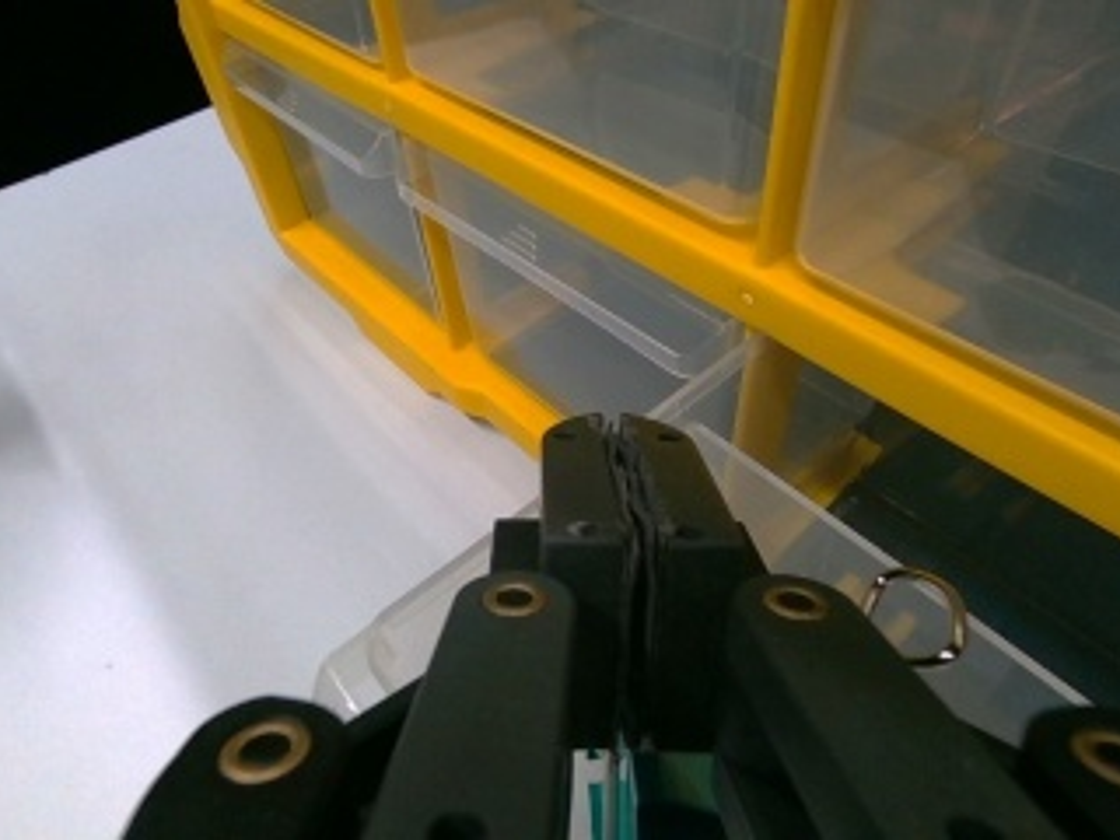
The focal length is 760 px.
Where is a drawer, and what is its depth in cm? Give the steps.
Pixel: (337, 138)
Edges: (297, 78), (435, 318)
Size in pixels = sqrt((435 - 297)^2 + (318 - 78)^2) = 277 px
Real size ≈ 9.0 cm
Depth = focal length * real size / size in pixels = 760 * 9.0 / 277 = 24.7 cm
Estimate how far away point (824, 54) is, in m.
0.106
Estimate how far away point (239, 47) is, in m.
0.273
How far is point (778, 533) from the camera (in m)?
0.119
